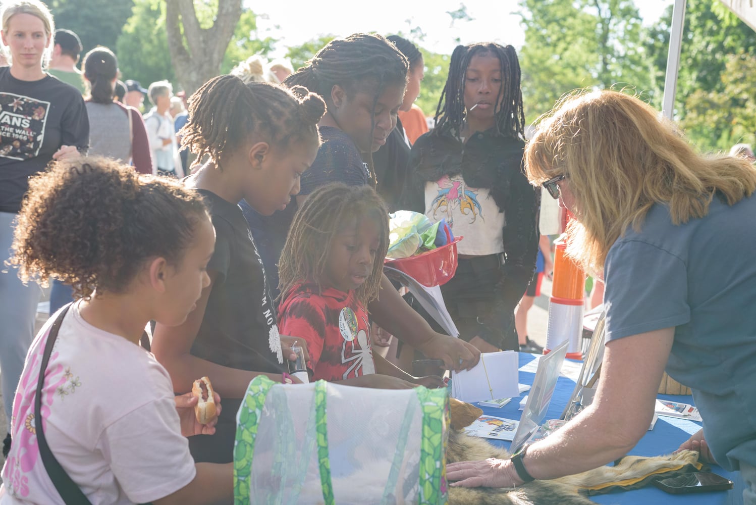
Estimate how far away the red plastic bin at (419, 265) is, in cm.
228.5
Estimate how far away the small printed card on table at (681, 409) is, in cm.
229.7
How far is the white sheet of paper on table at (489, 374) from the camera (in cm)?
218.8
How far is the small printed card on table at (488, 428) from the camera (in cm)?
203.1
